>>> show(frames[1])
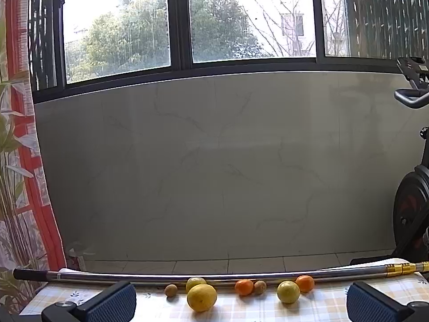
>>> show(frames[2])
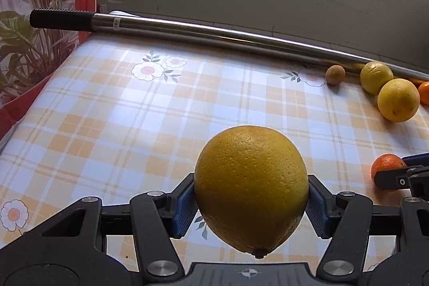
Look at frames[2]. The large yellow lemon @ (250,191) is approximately 2.0 inches in width.
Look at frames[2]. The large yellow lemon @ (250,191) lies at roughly 4.3 inches from the camera.
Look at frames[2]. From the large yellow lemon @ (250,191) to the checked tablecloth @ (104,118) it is 9.1 inches.
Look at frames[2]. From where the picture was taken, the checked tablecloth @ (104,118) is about 11.1 inches away.
